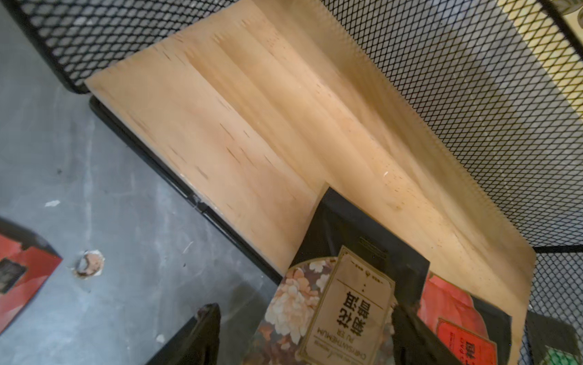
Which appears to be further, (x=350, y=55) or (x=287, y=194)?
(x=350, y=55)

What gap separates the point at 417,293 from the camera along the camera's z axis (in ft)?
0.435

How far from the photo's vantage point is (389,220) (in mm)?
148

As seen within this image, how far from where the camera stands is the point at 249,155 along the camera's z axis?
12.9 cm

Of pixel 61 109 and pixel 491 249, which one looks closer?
pixel 61 109

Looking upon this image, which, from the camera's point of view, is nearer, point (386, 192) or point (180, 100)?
point (180, 100)

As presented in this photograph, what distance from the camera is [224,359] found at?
0.353ft

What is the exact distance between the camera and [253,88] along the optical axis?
143mm

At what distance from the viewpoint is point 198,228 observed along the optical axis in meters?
0.119

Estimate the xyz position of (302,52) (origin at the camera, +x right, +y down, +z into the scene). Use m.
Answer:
(0.008, -0.085, 0.164)

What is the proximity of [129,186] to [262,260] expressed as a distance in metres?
0.072

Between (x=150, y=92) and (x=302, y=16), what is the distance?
120mm

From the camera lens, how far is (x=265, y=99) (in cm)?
14.4

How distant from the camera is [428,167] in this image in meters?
0.173

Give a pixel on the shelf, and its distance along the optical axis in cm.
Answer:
(250,127), 13.5 cm

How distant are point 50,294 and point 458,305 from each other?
208 millimetres

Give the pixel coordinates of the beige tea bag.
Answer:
[336, 291]

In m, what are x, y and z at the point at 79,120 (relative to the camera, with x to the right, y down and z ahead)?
(-0.099, -0.027, 0.113)

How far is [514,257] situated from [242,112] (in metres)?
0.235
